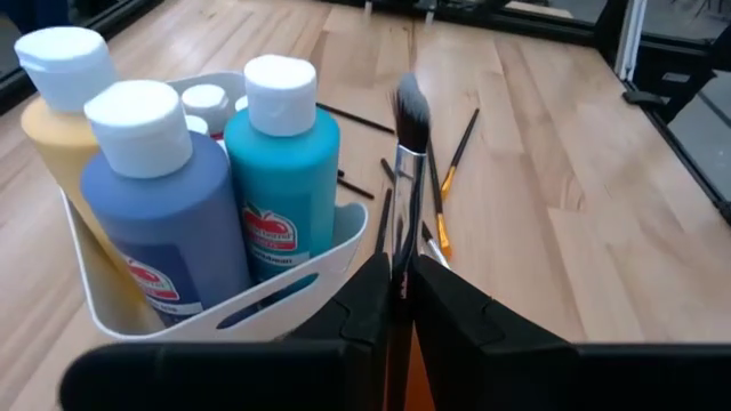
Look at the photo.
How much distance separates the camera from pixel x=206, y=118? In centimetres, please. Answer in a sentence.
From the lens, pixel x=206, y=118 is about 22.9 cm away.
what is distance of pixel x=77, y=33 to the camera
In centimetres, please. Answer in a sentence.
The estimated depth of pixel x=77, y=33 from the camera is 14.0 cm.
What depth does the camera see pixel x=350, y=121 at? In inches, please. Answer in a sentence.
Pixel x=350, y=121 has a depth from the camera of 16.1 in.
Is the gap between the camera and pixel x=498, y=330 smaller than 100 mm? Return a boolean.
true
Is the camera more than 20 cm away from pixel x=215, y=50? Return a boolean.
true
